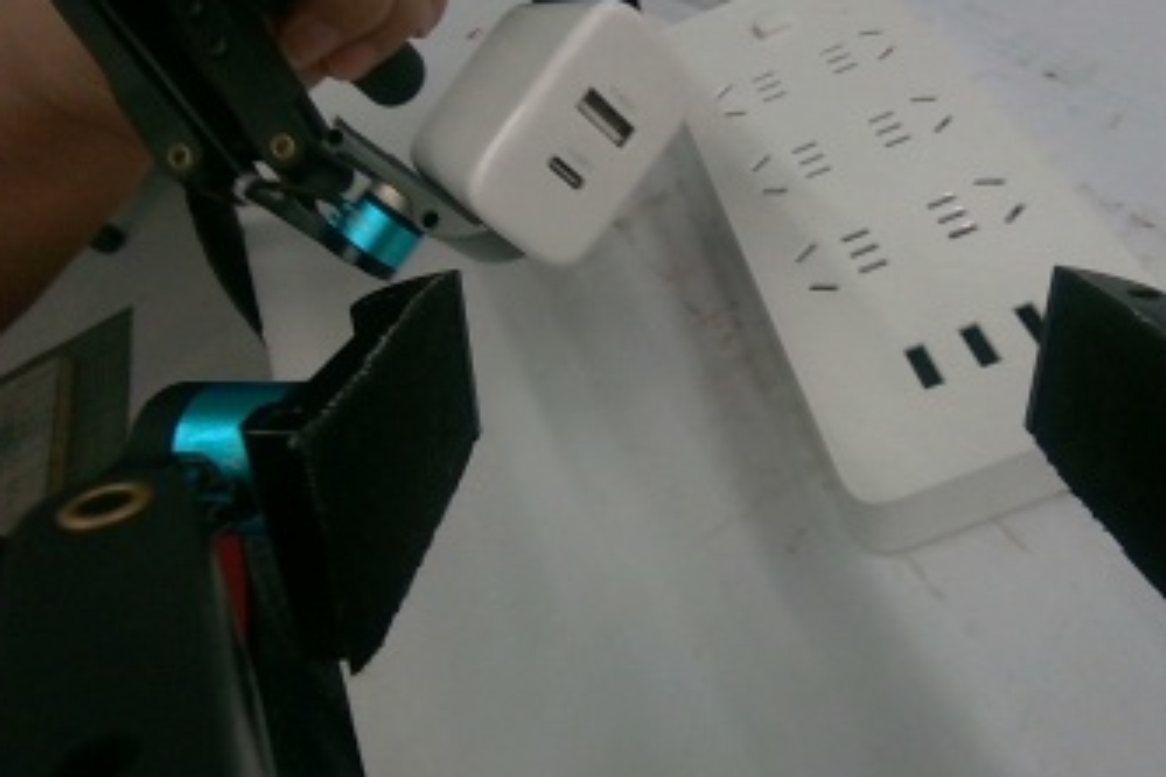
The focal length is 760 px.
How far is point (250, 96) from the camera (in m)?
0.16
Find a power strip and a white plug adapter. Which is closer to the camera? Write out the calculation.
Power strip: at (908, 218), depth ~ 20.9 cm
White plug adapter: at (551, 127), depth ~ 13.8 cm
Compare the depths: 13.8 < 20.9
Closer: white plug adapter
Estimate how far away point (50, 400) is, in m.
1.56
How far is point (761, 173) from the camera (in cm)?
23.5
